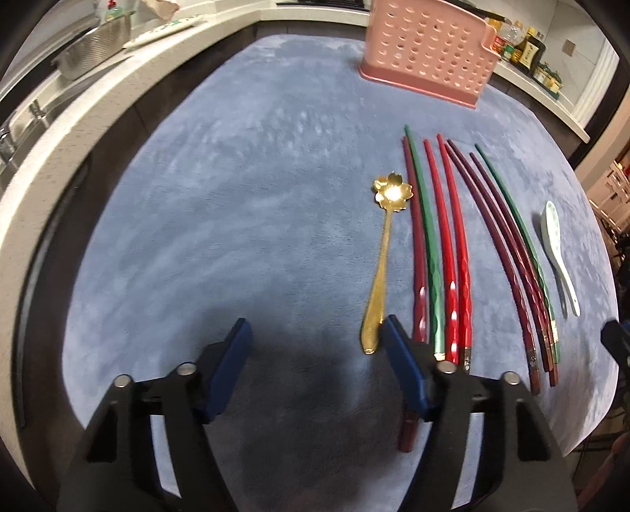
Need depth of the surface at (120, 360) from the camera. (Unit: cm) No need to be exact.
11

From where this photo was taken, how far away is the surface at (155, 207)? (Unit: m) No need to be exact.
0.15

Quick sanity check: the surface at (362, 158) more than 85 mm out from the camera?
yes

